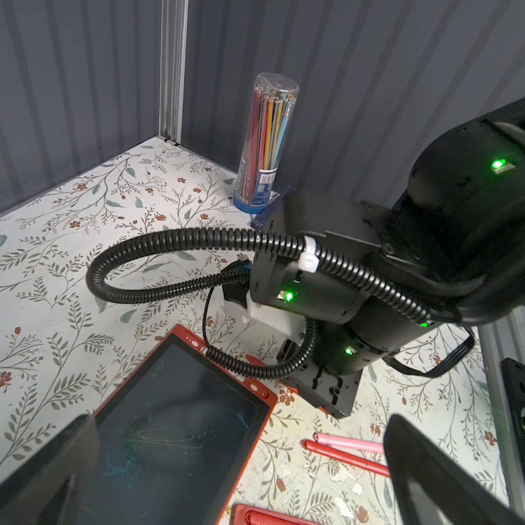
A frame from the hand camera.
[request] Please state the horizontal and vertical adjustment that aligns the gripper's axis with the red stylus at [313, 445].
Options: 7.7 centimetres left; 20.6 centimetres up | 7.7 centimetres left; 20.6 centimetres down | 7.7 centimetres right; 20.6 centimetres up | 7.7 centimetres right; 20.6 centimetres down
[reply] 7.7 centimetres right; 20.6 centimetres down
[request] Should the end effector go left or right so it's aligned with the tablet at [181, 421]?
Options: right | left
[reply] left
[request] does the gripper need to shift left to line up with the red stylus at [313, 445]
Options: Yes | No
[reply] No
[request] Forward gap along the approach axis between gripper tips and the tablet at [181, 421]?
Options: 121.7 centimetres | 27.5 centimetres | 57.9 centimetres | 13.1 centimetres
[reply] 13.1 centimetres
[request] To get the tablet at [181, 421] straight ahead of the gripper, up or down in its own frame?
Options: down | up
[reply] down
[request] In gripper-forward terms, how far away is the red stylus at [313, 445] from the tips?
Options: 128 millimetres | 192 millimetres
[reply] 128 millimetres
